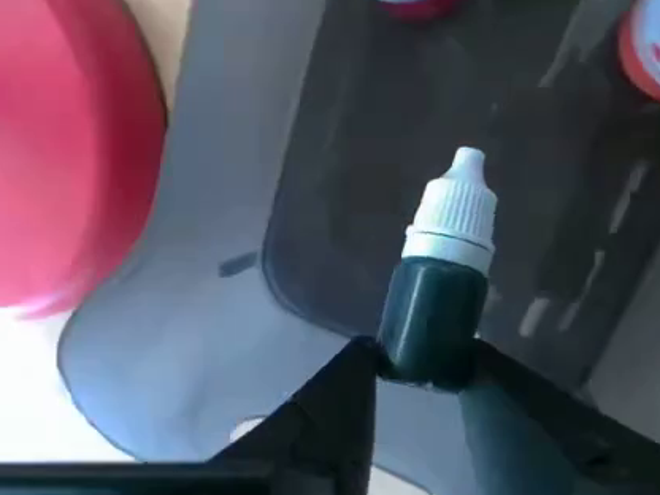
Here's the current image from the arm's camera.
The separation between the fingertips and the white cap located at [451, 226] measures 3 centimeters.
